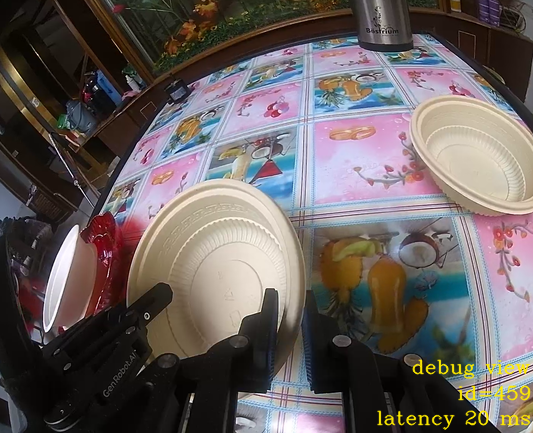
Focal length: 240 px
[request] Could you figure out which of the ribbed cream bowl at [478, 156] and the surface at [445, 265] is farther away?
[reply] the ribbed cream bowl at [478, 156]
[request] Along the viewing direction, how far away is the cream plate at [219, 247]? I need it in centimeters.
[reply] roughly 18.0 cm
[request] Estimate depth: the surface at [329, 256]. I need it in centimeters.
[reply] roughly 18.0 cm
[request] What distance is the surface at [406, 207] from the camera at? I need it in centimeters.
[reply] roughly 17.4 cm
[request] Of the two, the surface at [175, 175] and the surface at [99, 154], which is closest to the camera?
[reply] the surface at [175, 175]
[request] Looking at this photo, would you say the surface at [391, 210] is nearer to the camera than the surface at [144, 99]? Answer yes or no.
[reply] yes
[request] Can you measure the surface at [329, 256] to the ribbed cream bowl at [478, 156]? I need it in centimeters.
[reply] roughly 19.8 cm
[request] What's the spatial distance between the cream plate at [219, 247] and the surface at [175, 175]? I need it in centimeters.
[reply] roughly 21.1 cm
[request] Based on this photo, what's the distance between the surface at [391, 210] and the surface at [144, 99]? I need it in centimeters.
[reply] roughly 164.1 cm
